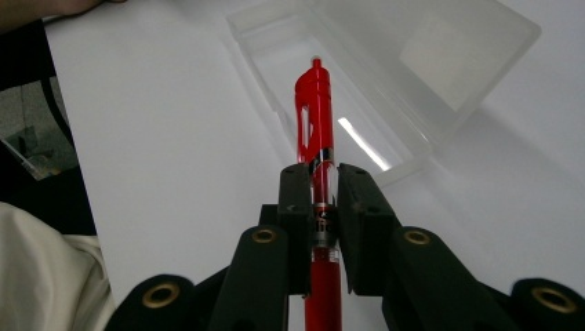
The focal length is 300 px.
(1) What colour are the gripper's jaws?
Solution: The gripper's jaws are black.
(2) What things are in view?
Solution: A gripper holding a pen, an open plastic box on a white table, some pale cloth and part of a person's hand.
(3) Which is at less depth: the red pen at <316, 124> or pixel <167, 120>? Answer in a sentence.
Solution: It looks like the red pen at <316, 124> is nearer.
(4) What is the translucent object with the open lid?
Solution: A plastic box
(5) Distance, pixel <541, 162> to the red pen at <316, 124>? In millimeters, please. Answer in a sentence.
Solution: It comes to 157 mm.
